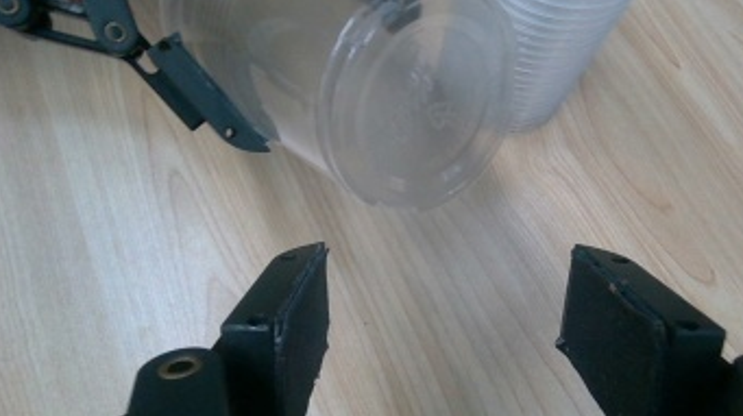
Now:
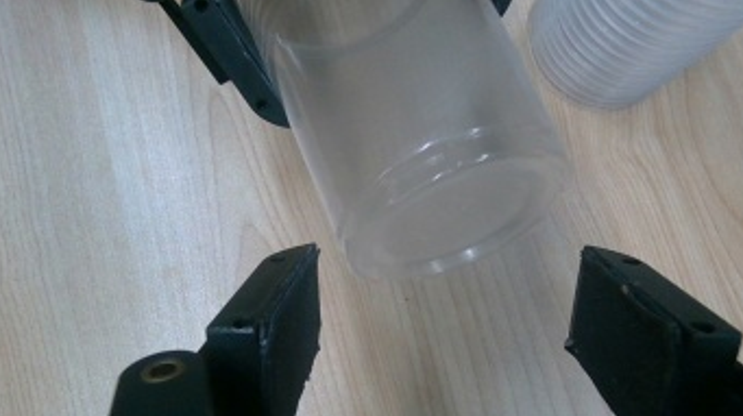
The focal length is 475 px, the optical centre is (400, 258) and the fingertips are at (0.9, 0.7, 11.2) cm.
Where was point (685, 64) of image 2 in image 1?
[576, 77]
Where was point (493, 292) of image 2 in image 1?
[445, 306]
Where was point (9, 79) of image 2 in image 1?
out of view
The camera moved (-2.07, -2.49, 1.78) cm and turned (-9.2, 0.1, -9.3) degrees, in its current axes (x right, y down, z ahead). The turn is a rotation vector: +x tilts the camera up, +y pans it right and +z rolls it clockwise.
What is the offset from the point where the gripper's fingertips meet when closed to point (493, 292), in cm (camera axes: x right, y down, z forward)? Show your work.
Match in image 1: (445, 306)
Lens distortion: small
With the camera's turn undone = (445, 306) rotated by (9.2, -0.1, 9.3) degrees = (442, 236)
Shift in y = 236 - 292 = -56 px
Pixels from centre = 236 - 258 = -22 px
Depth = (focal length * move down - pixels from centre * move ahead) / shift = (475 * (-2.49) - (-22) * 1.78) / (-56) = (-1182.75 - (-39.16)) / (-56) = -1143.59 / (-56) = 20.4 cm
Right of the camera = (x - centre x) * depth / focal length = (493 - 400) * 20.4 / 475 = 4.0 cm
Down from the camera = (y - centre y) * depth / focal length = (292 - 258) * 20.4 / 475 = 1.5 cm
Offset = (right, down, depth) - fingertips = (4.0, 1.5, 20.4) - (0.9, 0.7, 11.2) = (3.1, 0.8, 9.2) cm
If I closed now, would that point be between the fingertips? no
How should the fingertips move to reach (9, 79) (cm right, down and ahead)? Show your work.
Match in image 1: out of view, so can't triangulate
Estimated depth: about 19.1 cm
Right of the camera: about -15.9 cm
Down from the camera: about -7.3 cm
Offset = (right, down, depth) - fingertips = (-15.9, -7.3, 19.1) - (0.9, 0.7, 11.2) = (-16.8, -8.0, 7.9) cm
If I closed now, would that point be between the fingertips? no
